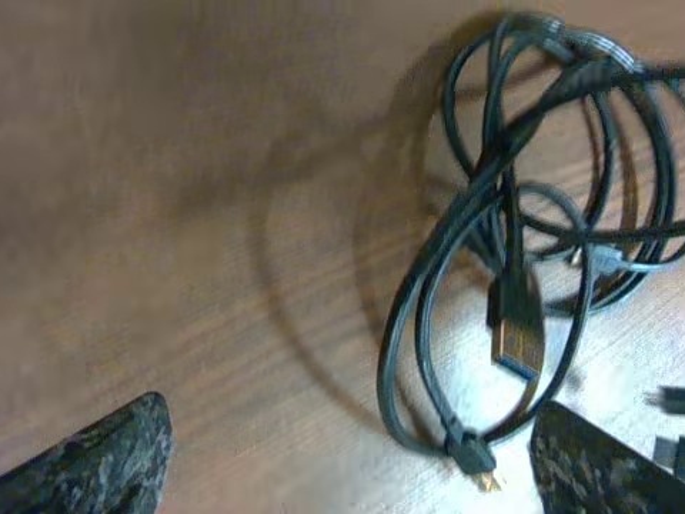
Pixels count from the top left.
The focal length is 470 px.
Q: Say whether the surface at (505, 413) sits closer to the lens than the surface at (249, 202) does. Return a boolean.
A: false
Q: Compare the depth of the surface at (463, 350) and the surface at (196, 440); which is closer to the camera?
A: the surface at (196, 440)
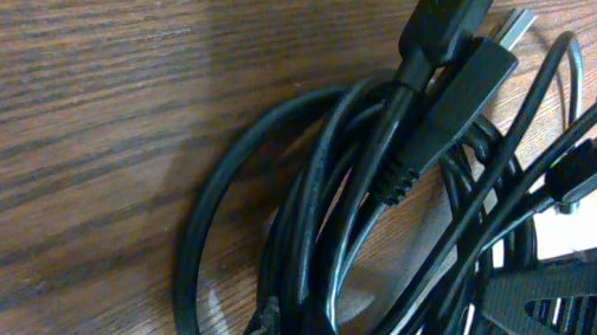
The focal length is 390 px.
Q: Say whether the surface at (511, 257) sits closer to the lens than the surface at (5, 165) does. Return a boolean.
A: false
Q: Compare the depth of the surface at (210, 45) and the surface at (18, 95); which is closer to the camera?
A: the surface at (18, 95)
